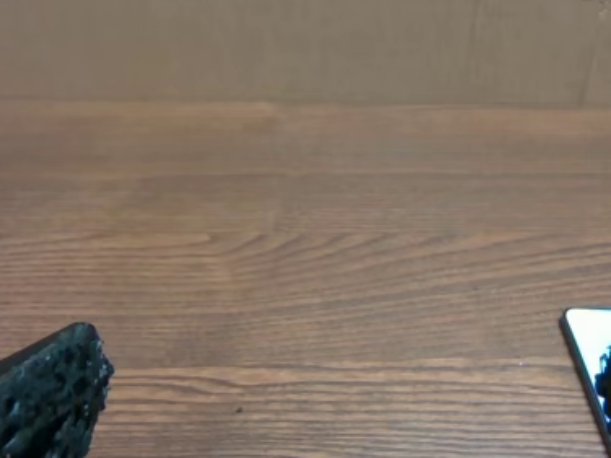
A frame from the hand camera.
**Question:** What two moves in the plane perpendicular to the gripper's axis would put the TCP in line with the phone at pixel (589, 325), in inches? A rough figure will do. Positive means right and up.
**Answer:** (5, -6)

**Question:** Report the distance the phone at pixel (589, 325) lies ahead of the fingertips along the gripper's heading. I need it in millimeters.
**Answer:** 177

